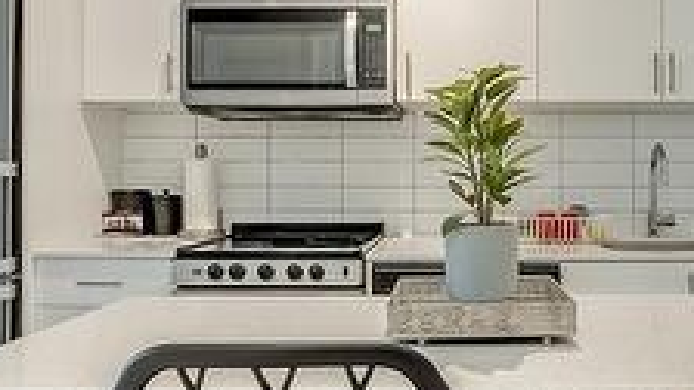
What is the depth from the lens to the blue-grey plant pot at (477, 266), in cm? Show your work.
Edge pixels: (481, 222), (481, 302)
True size across the line of sight ≈ 12.9 cm
Apparent size = 302 − 222 = 80 px
Focal length ≈ 1040 px
Distance = focal length × true size ÷ apparent size = 1040 × 12.9 ÷ 80 = 167.7 cm
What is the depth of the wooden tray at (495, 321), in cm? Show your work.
Edge pixels: (386, 310), (576, 308)
True size across the line of sight ≈ 30.0 cm
Apparent size = √((576 − 386)² + (310 − 308)²) = 190 px
Distance = focal length × true size ÷ apparent size = 1040 × 30.0 ÷ 190 = 164.2 cm
